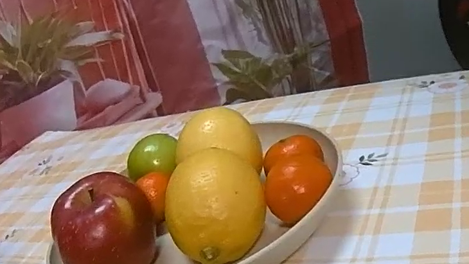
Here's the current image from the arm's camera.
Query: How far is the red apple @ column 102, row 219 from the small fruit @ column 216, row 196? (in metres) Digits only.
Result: 0.06
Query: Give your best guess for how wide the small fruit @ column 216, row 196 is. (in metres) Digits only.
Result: 0.05
